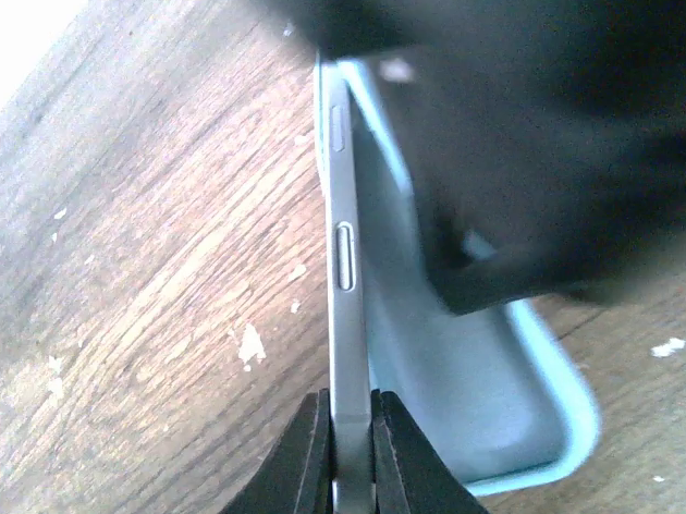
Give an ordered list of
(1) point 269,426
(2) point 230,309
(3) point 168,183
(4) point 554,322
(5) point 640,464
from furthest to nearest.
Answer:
(3) point 168,183
(2) point 230,309
(1) point 269,426
(4) point 554,322
(5) point 640,464

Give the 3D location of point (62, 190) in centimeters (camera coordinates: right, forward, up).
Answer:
(-23.1, 35.2, 5.5)

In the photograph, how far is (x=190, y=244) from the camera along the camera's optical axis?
25.4cm

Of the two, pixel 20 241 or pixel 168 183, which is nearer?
pixel 168 183

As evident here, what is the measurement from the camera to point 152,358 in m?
0.243

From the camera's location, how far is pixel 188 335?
23.4cm

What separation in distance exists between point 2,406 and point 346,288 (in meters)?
0.337

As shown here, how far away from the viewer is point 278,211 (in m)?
0.227

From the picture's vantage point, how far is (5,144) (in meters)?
0.440

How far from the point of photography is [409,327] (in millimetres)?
143

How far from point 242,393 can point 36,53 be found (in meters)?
0.471

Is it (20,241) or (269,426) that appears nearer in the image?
(269,426)

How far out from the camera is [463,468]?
5.13 inches

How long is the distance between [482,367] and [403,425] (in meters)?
0.072

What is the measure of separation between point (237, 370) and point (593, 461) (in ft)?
0.503

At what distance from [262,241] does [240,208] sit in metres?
0.029

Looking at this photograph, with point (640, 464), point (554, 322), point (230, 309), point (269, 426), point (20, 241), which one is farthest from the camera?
point (20, 241)

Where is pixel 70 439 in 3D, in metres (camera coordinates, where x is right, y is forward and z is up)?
(-0.166, 0.258, -0.111)

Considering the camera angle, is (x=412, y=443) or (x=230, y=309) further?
(x=230, y=309)

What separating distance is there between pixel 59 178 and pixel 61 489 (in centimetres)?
24.4

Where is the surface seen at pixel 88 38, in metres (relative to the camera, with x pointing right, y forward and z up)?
(-0.246, 0.414, 0.211)

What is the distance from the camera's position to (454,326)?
13.9 cm

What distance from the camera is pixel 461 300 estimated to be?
0.099 metres
